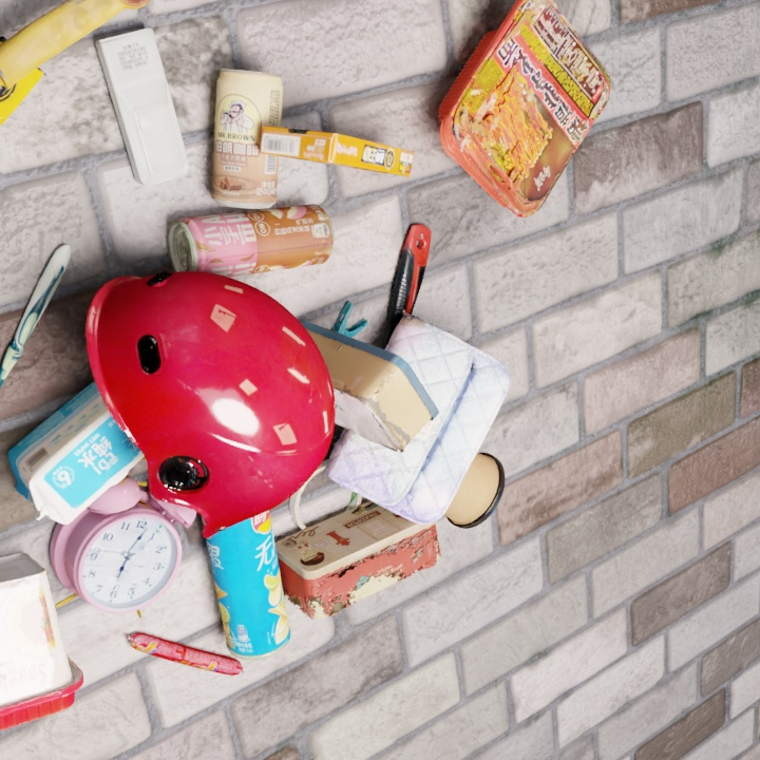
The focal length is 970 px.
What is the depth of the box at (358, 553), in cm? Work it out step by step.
Endpoints: (284, 593), (435, 526)
True size ≈ 17.6 cm
Size in the image = sqrt((435 - 284)^2 + (593 - 526)^2) = 165 px
Distance = focal length * true size / size in the image = 970 * 17.6 / 165 = 103.5 cm
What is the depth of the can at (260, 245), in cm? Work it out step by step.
Endpoints: (168, 251), (333, 234)
True size ≈ 15.2 cm
Size in the image = sqrt((333 - 168)^2 + (251 - 234)^2) = 166 px
Distance = focal length * true size / size in the image = 970 * 15.2 / 166 = 88.8 cm
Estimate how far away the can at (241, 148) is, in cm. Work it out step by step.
Endpoints: (250, 70), (242, 208)
True size ≈ 12.2 cm
Size in the image = sqrt((250 - 242)^2 + (208 - 70)^2) = 138 px
Distance = focal length * true size / size in the image = 970 * 12.2 / 138 = 85.8 cm
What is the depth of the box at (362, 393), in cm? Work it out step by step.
Endpoints: (303, 322), (436, 414)
True size ≈ 15.4 cm
Size in the image = sqrt((436 - 303)^2 + (414 - 322)^2) = 162 px
Distance = focal length * true size / size in the image = 970 * 15.4 / 162 = 92.2 cm
